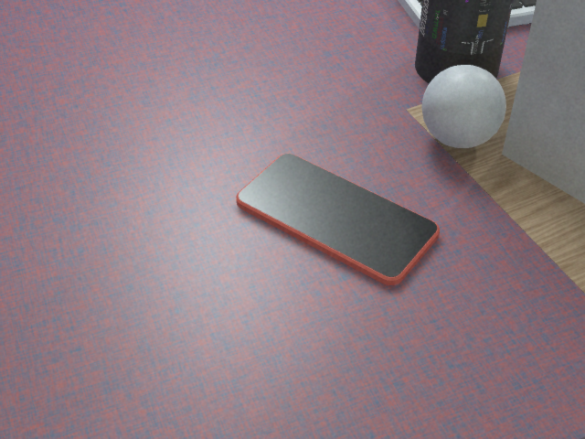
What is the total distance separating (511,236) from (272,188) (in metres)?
0.183

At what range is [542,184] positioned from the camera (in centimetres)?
69.9

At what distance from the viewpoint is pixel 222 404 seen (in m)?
0.554

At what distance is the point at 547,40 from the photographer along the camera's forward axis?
2.080ft

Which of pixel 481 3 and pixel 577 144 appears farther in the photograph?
pixel 481 3

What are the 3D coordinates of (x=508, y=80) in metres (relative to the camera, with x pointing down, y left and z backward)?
(-0.124, -0.194, -0.795)

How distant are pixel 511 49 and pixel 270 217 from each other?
32.1 cm

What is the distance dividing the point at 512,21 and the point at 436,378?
1.389 feet

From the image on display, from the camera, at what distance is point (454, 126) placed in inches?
27.12

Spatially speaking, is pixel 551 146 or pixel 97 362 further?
pixel 551 146

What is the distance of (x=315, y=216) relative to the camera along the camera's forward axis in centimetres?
66.1

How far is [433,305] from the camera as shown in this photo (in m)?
0.611

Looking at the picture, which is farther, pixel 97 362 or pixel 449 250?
pixel 449 250

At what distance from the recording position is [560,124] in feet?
2.174

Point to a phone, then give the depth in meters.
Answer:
(339,218), 0.660 meters

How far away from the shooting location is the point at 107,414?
0.548m

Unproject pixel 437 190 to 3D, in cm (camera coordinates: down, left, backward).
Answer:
(-2.3, -11.3, -69.3)

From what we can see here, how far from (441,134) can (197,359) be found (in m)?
0.270
